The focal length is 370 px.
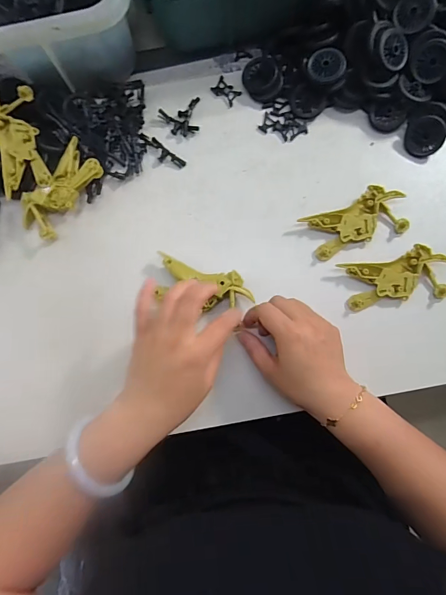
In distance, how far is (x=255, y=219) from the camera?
396 millimetres

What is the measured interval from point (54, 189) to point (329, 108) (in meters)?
0.307

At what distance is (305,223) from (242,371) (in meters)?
0.166

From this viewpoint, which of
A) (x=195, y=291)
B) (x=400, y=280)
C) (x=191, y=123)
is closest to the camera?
(x=195, y=291)

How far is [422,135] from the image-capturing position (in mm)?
379

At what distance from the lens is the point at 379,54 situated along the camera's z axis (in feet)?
1.188

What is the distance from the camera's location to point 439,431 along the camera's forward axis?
3.693 feet

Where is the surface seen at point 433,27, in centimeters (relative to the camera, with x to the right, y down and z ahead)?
(20.3, -26.0, 36.1)

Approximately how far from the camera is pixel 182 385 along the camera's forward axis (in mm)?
296

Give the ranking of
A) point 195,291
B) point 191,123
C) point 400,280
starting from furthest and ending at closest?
point 191,123 → point 400,280 → point 195,291

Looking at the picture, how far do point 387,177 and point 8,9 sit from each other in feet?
1.389

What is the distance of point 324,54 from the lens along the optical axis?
37.5 cm

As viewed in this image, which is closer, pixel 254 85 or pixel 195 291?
pixel 195 291

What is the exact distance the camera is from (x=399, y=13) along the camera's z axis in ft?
1.199

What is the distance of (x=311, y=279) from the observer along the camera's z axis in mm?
381

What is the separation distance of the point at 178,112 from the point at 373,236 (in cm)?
24.9

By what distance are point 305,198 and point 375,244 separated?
0.087 meters

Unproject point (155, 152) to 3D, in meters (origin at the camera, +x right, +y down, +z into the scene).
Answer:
(-0.074, -0.159, 0.405)

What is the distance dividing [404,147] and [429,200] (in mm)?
61

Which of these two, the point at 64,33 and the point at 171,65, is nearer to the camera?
the point at 64,33

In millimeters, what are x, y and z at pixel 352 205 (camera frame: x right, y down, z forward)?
(133, -94, 380)

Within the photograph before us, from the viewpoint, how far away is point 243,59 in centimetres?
41.8

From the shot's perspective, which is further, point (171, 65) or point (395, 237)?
point (171, 65)
